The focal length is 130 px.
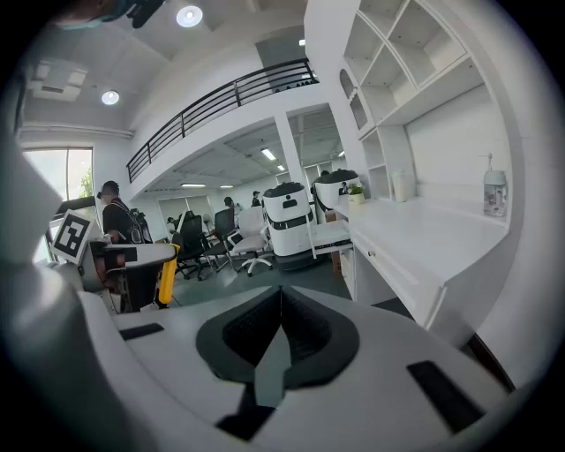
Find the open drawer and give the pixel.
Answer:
[328,237]

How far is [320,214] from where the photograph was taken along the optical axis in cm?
165.8

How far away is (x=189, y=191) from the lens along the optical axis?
15.820 feet

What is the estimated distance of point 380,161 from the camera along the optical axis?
2.932 feet

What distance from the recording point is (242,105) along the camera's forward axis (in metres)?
2.10

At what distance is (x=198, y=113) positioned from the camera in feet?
7.21

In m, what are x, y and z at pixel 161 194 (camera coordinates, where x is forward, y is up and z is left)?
(4.227, 1.191, 4.900)

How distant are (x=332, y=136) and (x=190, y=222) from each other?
4762 millimetres

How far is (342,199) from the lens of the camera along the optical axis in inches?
54.36

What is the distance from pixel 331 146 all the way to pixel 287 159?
3408 millimetres

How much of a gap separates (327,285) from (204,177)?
518.0cm

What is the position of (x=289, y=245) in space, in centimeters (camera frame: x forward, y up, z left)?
(154.2, -25.2, -7.3)

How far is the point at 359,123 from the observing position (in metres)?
0.78

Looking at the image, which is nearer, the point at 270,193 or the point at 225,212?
the point at 270,193

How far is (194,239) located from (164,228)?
12.399 feet

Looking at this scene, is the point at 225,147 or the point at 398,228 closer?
the point at 398,228

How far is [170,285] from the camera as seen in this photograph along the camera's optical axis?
155mm

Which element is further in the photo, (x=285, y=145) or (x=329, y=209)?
(x=285, y=145)
